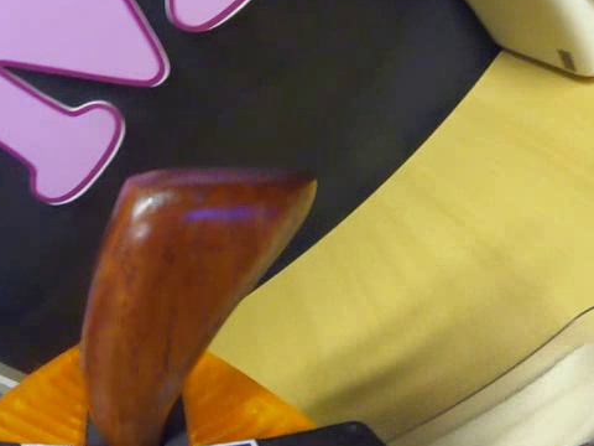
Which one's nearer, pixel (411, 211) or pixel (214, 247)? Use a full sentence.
Of pixel (411, 211) and pixel (214, 247), nearest the camera position is pixel (214, 247).
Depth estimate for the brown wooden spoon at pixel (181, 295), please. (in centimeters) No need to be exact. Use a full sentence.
From the lens, the brown wooden spoon at pixel (181, 295) is about 7 cm away.
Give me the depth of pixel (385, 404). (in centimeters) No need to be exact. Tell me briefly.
The image puts pixel (385, 404) at a depth of 37 cm.
